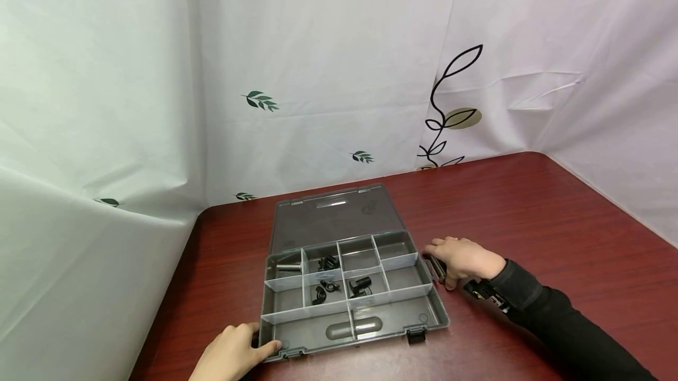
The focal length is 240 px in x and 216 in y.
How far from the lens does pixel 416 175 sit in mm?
720

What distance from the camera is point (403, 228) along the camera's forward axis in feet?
1.729

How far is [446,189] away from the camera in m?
0.659

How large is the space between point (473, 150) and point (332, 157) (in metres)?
0.391

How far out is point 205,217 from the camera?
68.5 cm

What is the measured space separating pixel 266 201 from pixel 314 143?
261 millimetres

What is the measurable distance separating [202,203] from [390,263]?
1.760 feet

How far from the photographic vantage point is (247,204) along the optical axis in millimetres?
711

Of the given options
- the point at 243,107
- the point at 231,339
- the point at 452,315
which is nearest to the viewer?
the point at 231,339

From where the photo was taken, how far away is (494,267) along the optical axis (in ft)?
1.135

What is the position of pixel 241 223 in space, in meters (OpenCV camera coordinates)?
(-0.281, 0.098, 0.666)

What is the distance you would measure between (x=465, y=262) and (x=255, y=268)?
1.409 ft

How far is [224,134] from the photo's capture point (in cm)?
53.8

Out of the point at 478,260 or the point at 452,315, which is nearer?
the point at 478,260

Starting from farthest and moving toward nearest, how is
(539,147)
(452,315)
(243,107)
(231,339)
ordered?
(539,147), (243,107), (452,315), (231,339)

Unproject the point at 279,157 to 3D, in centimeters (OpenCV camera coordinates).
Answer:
(-16.0, -9.3, 60.5)

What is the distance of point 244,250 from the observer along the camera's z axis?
58.9 cm

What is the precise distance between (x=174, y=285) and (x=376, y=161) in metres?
0.567

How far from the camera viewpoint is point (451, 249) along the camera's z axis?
0.400m

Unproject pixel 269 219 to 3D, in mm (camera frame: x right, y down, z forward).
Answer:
(-207, 87, 676)

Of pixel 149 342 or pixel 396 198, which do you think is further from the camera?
pixel 396 198

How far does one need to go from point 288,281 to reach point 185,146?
1.164 ft

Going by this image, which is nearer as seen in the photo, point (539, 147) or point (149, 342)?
point (149, 342)
